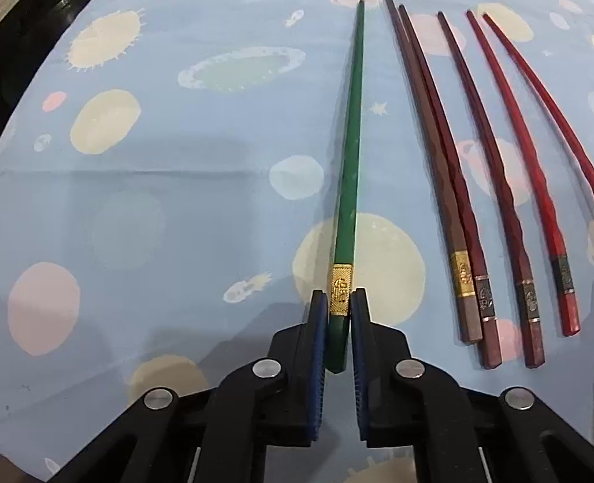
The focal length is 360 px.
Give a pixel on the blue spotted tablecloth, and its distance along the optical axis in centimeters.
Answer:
(152, 191), 16.0 centimeters

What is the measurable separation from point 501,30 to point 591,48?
11.4cm

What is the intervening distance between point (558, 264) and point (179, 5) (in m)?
0.301

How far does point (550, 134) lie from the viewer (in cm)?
17.0

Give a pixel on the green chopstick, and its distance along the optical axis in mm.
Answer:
[351,133], 166 mm

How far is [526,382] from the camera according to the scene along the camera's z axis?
12.3cm

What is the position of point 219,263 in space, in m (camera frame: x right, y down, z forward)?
(-0.032, 0.009, 0.147)

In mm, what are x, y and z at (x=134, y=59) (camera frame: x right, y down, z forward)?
(-111, -115, 195)

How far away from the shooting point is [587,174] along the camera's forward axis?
0.155 metres

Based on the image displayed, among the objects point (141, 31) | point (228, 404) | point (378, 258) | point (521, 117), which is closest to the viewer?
point (228, 404)

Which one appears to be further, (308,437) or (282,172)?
(282,172)

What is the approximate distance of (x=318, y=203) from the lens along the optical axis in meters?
0.156

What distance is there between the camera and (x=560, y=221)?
0.149 metres

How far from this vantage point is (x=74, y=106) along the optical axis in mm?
182

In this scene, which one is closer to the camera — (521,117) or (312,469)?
(312,469)

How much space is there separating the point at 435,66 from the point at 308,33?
0.083 m

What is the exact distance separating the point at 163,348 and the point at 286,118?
12.3 cm

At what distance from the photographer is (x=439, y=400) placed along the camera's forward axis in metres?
0.063

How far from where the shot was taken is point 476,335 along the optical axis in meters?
0.129
